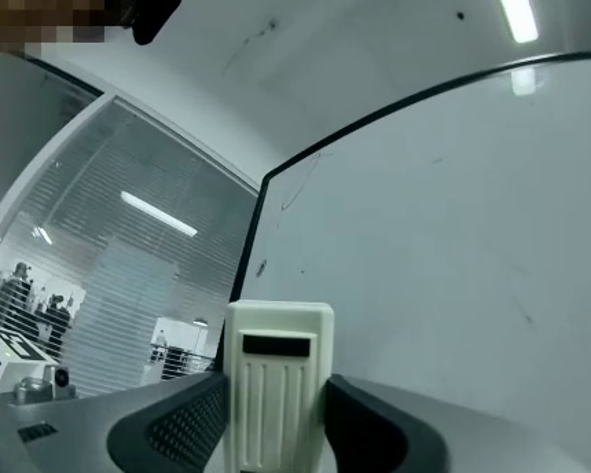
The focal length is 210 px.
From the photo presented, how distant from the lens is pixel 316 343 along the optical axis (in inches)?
3.67

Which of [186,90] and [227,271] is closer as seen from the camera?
[227,271]

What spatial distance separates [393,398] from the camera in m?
0.064

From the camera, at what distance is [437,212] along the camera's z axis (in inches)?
6.17

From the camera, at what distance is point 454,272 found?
4.93 inches

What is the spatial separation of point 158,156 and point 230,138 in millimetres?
553

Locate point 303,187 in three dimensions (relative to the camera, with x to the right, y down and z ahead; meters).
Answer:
(0.011, -0.071, 0.302)

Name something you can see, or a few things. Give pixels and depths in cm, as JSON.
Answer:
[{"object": "eraser", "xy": [279, 400], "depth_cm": 8.3}]

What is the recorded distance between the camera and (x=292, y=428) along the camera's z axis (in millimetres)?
78

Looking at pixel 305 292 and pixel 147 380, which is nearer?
pixel 305 292

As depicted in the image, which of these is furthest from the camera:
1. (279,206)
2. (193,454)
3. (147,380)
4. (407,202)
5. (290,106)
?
(290,106)

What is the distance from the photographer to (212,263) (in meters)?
0.965

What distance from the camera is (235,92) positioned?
1552 mm

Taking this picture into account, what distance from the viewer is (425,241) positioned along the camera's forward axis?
15.1 centimetres

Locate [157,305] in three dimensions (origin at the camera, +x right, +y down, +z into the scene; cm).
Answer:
(-57.1, 27.1, 71.5)

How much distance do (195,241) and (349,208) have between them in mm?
896

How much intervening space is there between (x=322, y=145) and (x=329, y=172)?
0.266 feet

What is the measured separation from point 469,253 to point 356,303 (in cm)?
9.2
